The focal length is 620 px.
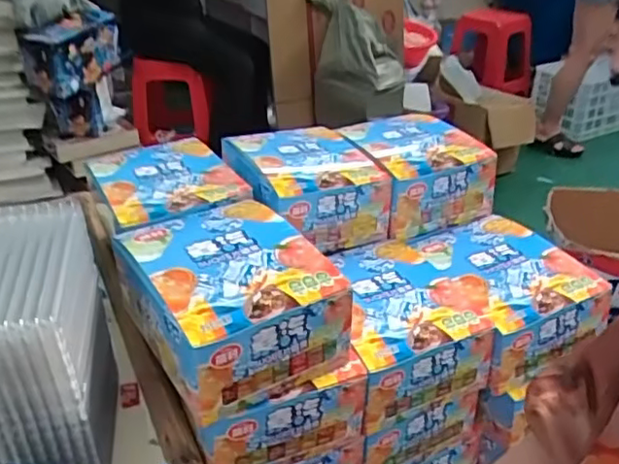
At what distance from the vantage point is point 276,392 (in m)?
0.546

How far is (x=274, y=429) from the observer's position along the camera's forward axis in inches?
21.92

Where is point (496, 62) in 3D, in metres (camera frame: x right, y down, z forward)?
(0.823, -0.748, 2.747)

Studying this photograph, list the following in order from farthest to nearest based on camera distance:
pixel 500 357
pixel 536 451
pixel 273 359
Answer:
pixel 500 357 → pixel 273 359 → pixel 536 451

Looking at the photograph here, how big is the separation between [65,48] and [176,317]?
5.270 ft

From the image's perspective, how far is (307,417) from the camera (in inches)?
22.41

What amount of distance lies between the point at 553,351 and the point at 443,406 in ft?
0.443

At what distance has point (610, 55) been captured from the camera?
2.384 metres

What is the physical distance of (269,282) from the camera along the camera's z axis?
21.09 inches

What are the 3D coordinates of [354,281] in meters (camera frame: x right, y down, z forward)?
(0.050, 0.056, 0.692)

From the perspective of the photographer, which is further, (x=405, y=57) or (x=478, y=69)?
(x=478, y=69)

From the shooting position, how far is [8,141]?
196.8 cm

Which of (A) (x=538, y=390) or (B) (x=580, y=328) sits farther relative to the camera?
(B) (x=580, y=328)

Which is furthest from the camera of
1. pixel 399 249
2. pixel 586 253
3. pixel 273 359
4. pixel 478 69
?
pixel 478 69

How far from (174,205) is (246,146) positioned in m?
0.164

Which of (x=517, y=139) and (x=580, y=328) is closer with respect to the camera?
(x=580, y=328)

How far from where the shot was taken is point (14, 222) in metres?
0.520

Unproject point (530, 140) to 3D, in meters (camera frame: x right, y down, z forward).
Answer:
(0.835, -0.348, 2.358)

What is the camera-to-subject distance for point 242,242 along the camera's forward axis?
58.5 cm

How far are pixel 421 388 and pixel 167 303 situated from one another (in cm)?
27.5

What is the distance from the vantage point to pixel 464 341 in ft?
2.052

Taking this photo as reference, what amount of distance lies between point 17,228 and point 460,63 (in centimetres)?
204.7

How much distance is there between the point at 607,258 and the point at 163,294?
1340mm
